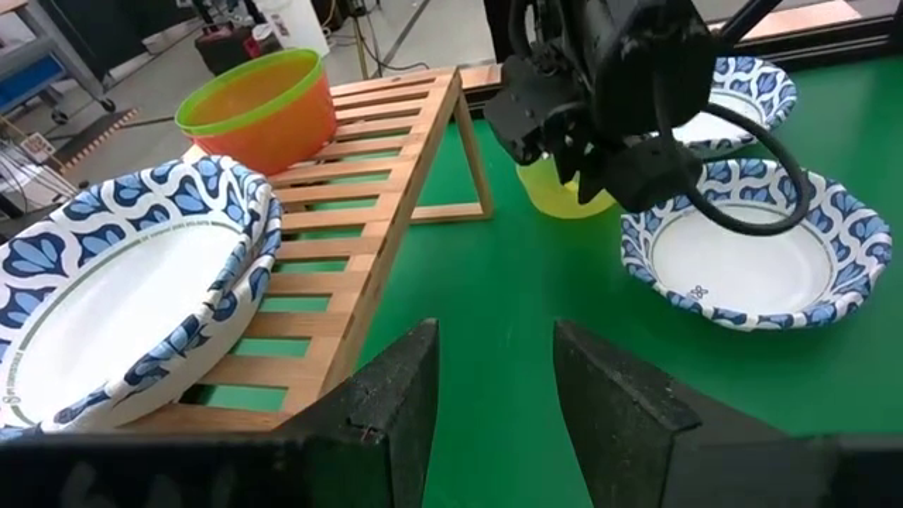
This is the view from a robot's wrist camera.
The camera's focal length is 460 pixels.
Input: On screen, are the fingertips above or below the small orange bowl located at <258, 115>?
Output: below
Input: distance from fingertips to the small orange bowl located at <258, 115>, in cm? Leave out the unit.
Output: 26.8
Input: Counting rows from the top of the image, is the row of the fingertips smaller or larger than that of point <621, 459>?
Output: smaller
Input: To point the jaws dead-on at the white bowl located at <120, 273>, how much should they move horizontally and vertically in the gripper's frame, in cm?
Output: 21.4 left / 4.7 down
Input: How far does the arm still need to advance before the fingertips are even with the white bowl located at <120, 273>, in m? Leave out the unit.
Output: 0.158
